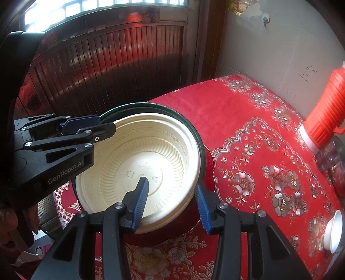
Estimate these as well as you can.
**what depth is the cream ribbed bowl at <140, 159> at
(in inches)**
6.9 in.

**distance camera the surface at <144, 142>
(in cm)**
17.9 cm.

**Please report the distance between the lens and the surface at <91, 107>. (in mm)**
437 mm.

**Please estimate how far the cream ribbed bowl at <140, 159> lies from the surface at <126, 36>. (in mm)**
443 mm.

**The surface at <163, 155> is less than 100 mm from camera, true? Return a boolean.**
False

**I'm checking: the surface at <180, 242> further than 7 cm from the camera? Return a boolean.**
True

